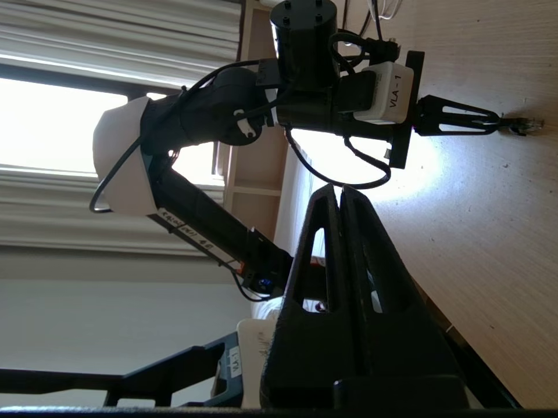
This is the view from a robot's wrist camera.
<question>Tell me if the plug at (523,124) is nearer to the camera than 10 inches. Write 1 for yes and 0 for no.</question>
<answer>0</answer>
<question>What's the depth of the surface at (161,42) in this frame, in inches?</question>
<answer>90.2 inches</answer>
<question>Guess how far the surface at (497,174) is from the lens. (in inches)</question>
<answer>13.0 inches</answer>
